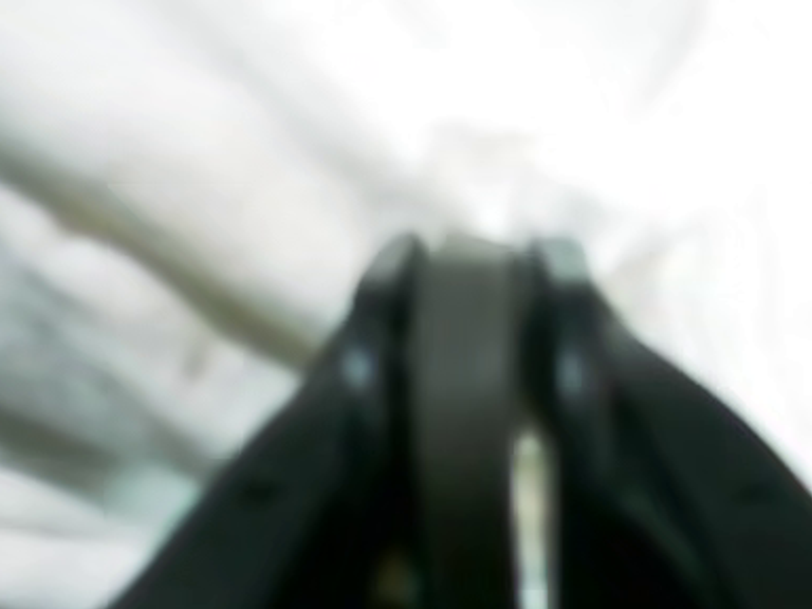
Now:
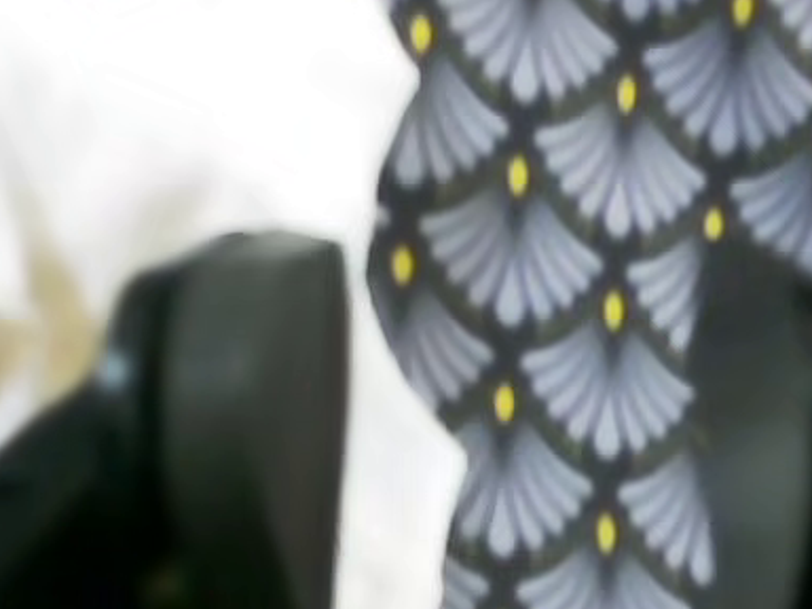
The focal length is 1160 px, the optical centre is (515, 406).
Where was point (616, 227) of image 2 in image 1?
out of view
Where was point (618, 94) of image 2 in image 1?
out of view
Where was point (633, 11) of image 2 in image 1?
out of view
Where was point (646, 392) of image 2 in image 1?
out of view
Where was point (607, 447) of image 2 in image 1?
out of view
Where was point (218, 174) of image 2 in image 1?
out of view
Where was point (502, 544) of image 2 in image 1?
out of view
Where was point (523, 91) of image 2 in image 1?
out of view
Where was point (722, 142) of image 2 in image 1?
out of view
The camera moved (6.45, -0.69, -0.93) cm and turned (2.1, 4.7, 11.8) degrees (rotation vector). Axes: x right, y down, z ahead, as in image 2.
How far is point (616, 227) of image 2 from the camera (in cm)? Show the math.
Same point in image 1: out of view, so can't triangulate
Estimated depth: about 20.8 cm
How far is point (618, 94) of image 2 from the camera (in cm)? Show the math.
Same point in image 1: out of view, so can't triangulate
Estimated depth: about 20.8 cm
